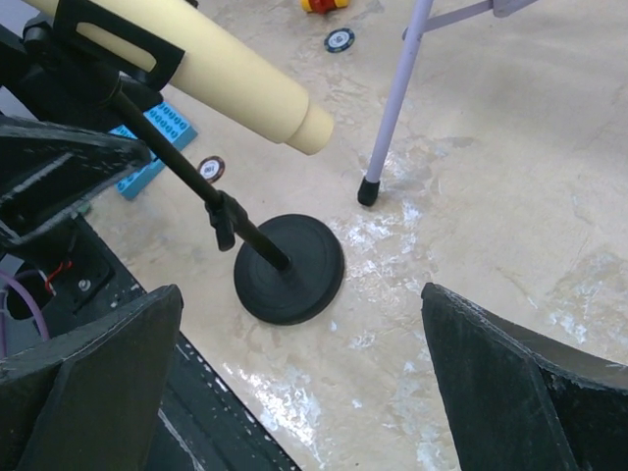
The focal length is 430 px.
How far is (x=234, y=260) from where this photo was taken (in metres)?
0.460

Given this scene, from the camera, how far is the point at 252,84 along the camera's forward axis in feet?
0.626

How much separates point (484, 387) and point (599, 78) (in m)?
0.424

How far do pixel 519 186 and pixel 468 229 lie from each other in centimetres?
6.0

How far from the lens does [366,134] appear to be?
0.471 metres

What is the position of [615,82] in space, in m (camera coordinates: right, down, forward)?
(0.280, -0.142, 0.401)

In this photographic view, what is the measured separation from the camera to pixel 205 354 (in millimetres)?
423

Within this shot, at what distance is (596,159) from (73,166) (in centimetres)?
40.6

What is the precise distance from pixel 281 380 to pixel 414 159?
25.3 centimetres

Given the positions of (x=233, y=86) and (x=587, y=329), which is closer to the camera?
(x=233, y=86)

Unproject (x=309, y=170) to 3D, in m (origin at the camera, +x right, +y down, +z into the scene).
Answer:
(-0.005, -0.073, 0.476)

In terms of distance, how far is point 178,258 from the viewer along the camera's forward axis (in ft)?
1.594

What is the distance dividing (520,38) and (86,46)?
44.1 centimetres

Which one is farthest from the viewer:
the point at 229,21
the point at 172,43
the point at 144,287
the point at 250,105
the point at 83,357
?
the point at 229,21

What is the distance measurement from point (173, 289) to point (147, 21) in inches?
4.36

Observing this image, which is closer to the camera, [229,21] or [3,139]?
[3,139]

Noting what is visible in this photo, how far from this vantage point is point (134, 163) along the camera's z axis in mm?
217

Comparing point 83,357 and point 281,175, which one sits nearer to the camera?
point 83,357

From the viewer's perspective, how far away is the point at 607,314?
0.325m

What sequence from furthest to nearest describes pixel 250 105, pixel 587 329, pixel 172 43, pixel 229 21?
pixel 229 21
pixel 587 329
pixel 250 105
pixel 172 43

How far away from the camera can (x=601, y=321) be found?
32.5 cm

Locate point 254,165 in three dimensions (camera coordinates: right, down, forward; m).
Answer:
(-0.071, -0.083, 0.506)

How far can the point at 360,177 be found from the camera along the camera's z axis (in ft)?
1.477
